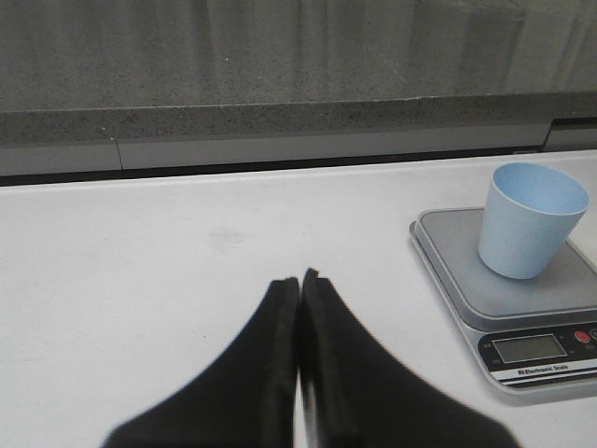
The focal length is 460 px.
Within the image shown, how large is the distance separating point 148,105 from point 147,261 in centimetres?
18.5

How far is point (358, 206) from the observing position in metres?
0.543

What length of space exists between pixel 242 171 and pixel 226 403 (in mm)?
557

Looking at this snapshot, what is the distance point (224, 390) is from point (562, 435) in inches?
13.94

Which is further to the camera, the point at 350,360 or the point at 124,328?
the point at 124,328

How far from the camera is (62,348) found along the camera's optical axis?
0.375 m

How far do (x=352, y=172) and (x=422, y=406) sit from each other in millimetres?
547

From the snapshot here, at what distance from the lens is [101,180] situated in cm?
58.0

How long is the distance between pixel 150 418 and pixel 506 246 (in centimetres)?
37.9

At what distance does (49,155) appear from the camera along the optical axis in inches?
21.65

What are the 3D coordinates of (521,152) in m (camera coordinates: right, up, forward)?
(0.329, 0.075, 0.681)

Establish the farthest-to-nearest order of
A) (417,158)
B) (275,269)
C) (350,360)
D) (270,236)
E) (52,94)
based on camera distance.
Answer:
(417,158) > (52,94) > (270,236) > (275,269) > (350,360)

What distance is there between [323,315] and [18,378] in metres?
0.352

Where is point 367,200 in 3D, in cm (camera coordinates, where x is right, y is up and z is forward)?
(8.2, 0.4, 55.3)

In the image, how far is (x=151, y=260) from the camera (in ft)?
1.507

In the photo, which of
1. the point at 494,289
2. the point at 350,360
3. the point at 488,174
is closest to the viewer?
the point at 350,360

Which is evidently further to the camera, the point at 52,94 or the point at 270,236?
the point at 52,94

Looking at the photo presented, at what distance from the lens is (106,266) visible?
0.451m

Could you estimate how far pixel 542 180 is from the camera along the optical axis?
407 millimetres

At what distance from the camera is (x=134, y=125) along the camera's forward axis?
0.534 metres

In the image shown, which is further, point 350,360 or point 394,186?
point 394,186

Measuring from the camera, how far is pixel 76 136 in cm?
53.1

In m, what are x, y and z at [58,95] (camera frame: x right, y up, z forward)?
(-0.282, 0.126, 0.541)
